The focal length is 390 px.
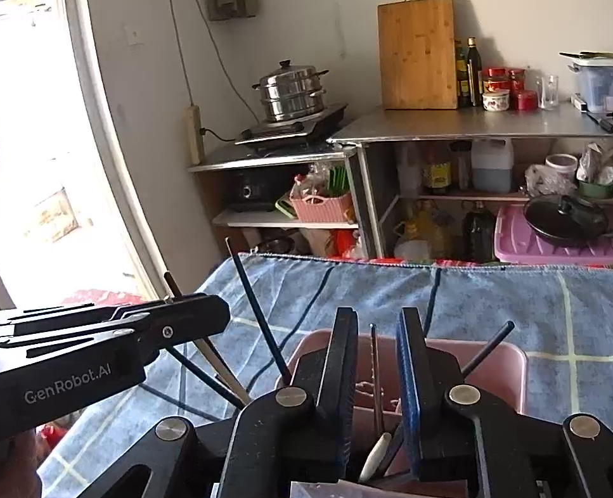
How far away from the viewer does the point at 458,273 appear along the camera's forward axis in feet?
1.64

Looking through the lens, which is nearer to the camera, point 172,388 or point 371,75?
point 172,388

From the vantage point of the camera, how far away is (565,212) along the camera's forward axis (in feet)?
3.48

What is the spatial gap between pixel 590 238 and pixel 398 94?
35.57 inches

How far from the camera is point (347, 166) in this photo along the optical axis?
4.044 feet

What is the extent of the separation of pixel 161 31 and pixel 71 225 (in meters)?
3.13

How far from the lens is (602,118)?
889 mm

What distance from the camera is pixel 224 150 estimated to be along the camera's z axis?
1581mm

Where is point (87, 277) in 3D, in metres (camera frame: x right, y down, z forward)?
(-1.625, 0.227, 2.542)

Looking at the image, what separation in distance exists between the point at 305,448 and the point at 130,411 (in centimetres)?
44.1

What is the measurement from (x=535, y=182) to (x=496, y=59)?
0.50 metres

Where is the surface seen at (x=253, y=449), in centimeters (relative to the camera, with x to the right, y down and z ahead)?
(-1.2, 3.9, 6.9)

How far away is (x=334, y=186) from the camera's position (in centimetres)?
135.2

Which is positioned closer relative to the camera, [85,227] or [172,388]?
[172,388]

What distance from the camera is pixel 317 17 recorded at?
1.47 metres

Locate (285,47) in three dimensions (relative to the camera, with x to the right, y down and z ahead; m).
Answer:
(-0.122, -0.901, 1.596)

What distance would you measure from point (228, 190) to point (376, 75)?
802 mm

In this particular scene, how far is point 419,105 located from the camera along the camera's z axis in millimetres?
1387

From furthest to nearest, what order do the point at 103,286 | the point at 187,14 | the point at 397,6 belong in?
the point at 103,286, the point at 187,14, the point at 397,6

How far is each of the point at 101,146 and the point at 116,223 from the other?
0.32 metres

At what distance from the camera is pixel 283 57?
1627mm

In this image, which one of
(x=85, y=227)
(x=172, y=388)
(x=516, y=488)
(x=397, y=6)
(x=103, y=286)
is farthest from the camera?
(x=85, y=227)

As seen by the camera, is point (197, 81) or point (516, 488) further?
point (197, 81)
